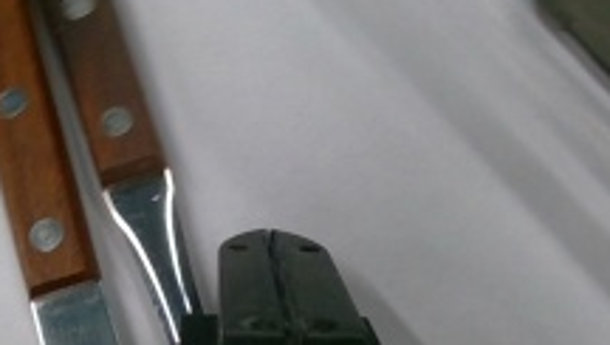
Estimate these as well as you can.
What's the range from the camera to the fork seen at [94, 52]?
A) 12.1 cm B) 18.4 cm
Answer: A
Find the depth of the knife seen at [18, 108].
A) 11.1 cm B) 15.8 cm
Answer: A
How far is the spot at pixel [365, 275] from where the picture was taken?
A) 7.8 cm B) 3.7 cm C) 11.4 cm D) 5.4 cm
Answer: C
